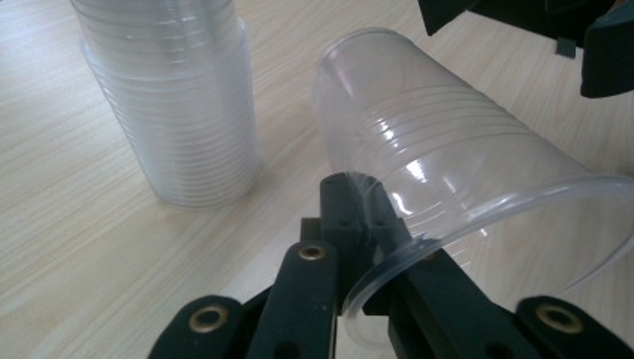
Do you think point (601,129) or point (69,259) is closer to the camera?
point (69,259)
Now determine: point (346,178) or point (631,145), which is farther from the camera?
point (631,145)
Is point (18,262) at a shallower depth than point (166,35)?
no
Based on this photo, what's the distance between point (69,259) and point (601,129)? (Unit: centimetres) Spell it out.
forty-one centimetres
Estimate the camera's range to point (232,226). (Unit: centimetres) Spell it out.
nineteen centimetres
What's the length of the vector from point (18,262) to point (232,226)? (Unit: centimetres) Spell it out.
eleven centimetres
